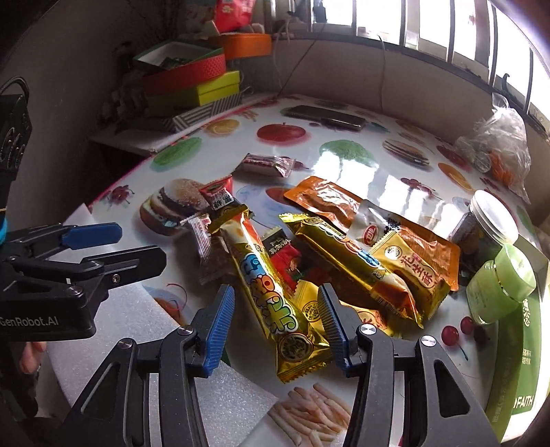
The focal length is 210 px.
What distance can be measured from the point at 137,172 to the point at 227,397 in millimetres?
325

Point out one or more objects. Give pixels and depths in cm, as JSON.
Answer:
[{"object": "gold bar", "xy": [272, 296], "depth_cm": 11.7}]

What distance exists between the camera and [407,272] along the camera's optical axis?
132 mm

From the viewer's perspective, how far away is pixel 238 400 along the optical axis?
98mm

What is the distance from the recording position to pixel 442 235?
17.7 centimetres

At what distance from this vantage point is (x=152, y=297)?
0.144 meters

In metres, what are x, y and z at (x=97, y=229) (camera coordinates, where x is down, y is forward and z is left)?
(-0.004, 0.133, 0.149)

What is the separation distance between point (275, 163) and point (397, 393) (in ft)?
0.812

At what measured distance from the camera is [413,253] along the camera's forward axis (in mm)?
138

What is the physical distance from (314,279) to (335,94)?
581mm

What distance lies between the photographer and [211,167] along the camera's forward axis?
0.262m

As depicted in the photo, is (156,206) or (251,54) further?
(251,54)

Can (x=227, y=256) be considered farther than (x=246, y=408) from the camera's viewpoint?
Yes

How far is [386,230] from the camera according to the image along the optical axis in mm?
170

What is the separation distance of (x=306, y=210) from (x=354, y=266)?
80 mm

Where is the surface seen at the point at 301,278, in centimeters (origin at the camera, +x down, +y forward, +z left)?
(3.2, 14.8, -2.0)

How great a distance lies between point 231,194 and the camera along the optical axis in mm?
194
